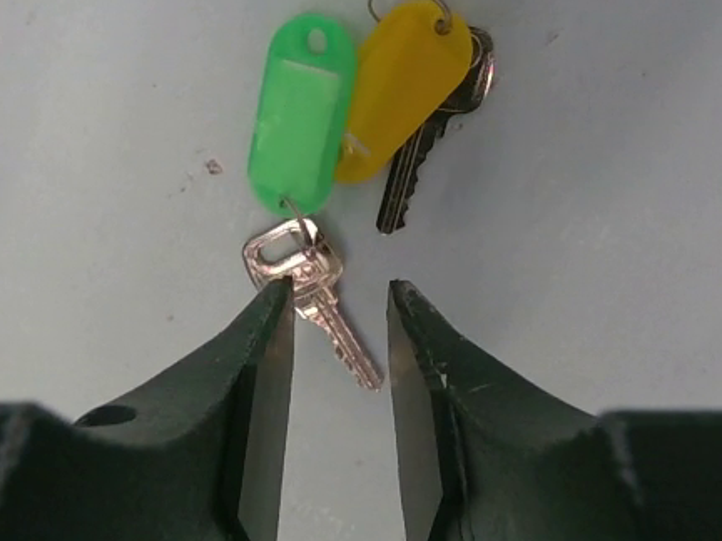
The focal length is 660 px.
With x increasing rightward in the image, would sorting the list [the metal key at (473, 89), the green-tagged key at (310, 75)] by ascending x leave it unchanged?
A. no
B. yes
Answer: A. no
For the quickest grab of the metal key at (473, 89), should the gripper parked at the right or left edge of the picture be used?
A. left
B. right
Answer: B. right
